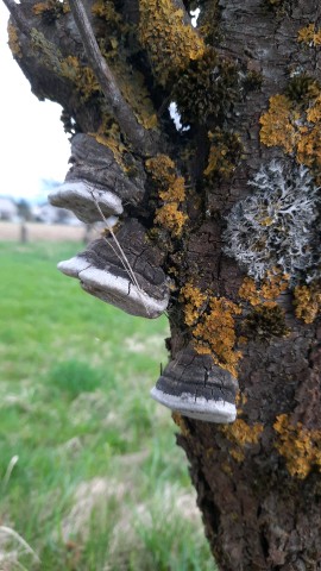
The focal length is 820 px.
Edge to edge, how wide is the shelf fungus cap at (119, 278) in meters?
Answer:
0.063
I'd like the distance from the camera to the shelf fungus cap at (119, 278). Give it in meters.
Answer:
0.517
